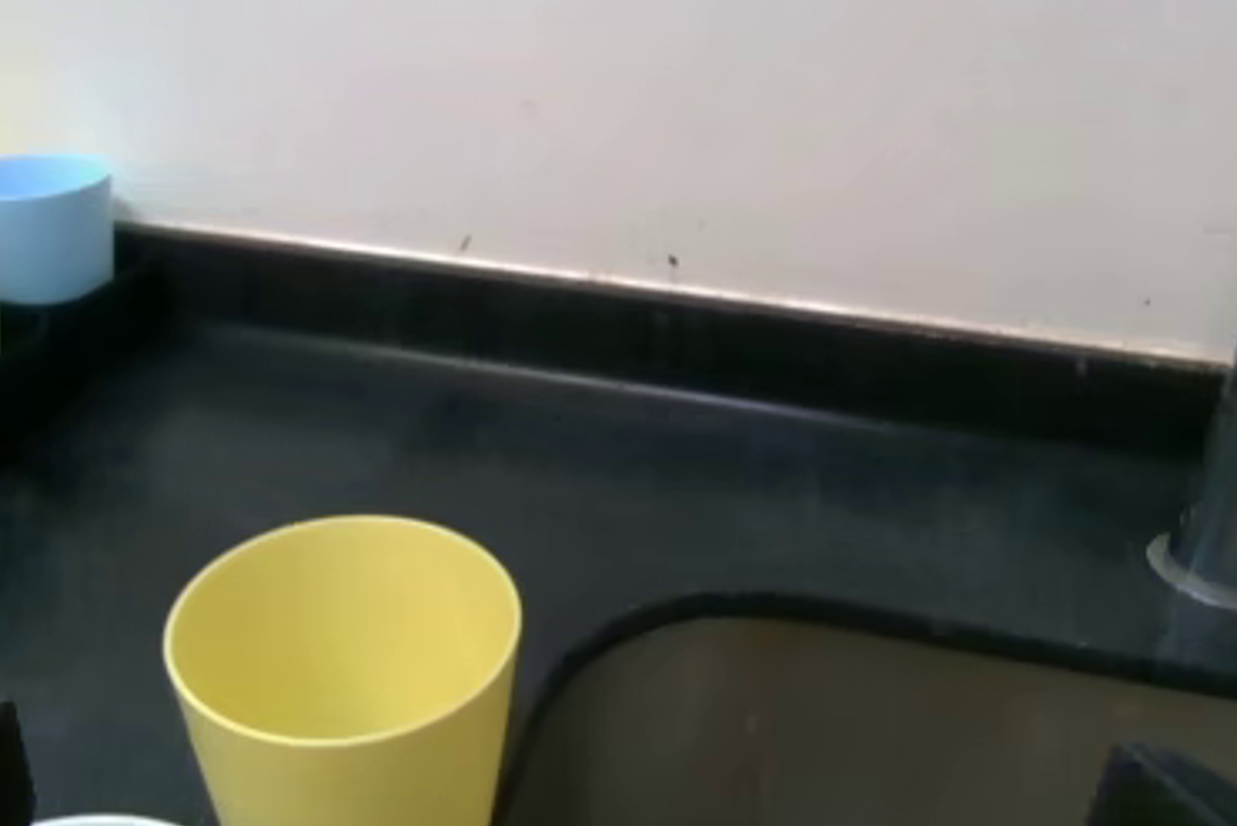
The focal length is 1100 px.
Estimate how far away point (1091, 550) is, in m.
0.40
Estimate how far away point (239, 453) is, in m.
0.46
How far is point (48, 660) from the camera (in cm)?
34.5
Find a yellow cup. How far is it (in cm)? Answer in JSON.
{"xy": [342, 630], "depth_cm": 27.2}
